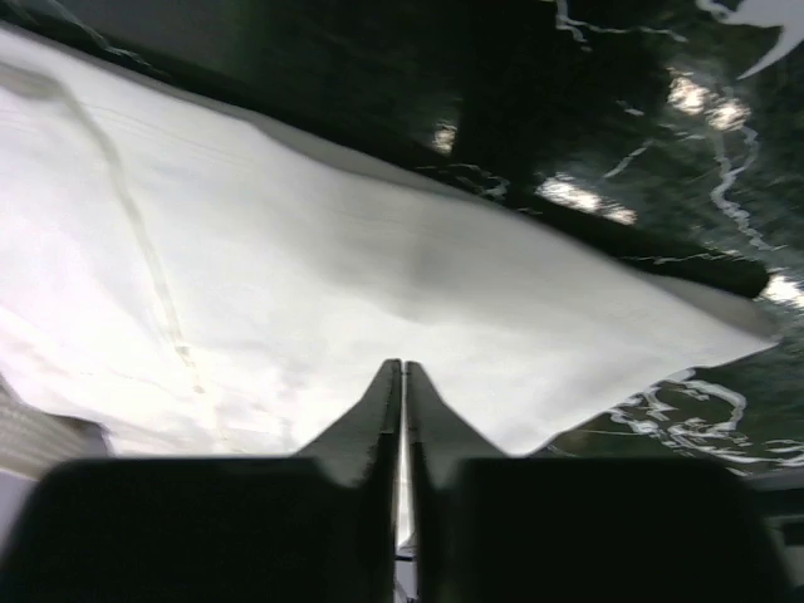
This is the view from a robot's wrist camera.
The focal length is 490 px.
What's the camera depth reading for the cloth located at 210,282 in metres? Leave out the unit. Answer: 0.184
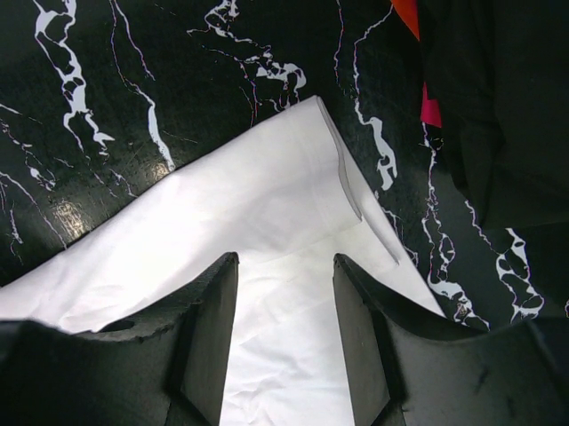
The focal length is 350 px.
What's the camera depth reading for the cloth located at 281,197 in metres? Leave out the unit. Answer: 0.240
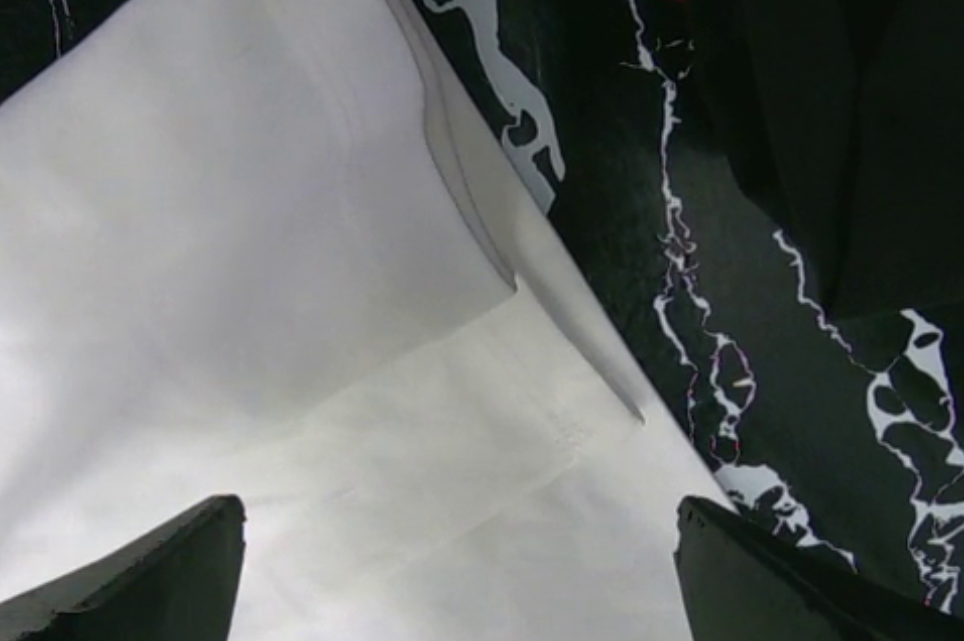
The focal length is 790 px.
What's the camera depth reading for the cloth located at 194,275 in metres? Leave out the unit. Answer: 0.176
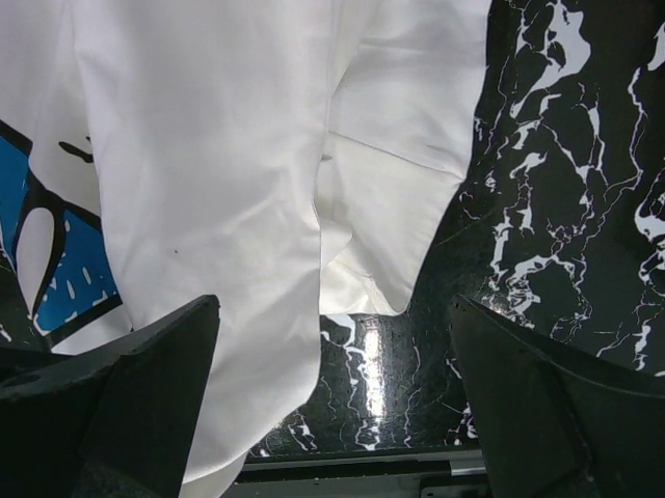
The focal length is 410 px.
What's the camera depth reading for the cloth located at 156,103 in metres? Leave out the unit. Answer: 0.185
